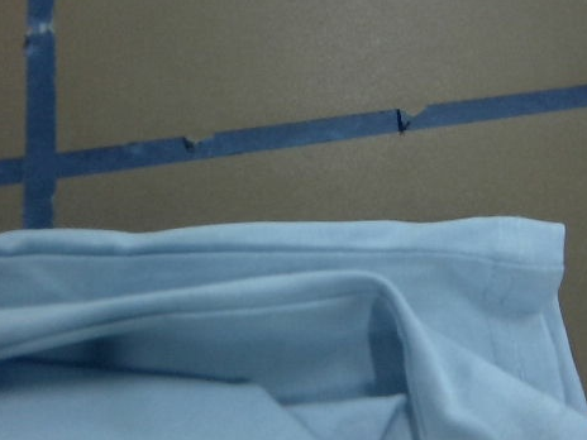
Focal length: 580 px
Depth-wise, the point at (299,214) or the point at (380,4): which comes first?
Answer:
point at (299,214)
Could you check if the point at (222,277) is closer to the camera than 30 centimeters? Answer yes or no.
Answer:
Yes
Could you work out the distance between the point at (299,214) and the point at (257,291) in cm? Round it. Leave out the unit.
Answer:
4
